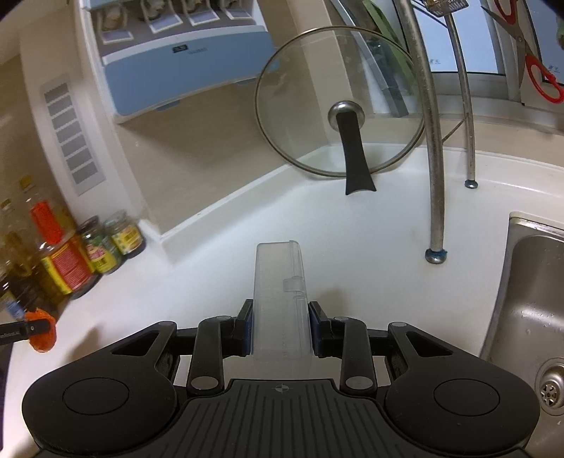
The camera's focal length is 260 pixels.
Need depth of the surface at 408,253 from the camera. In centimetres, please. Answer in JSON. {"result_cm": 30.4}
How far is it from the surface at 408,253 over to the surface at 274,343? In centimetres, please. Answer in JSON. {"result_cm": 25.5}
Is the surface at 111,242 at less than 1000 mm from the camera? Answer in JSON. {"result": true}
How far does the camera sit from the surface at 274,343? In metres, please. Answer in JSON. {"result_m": 0.110}
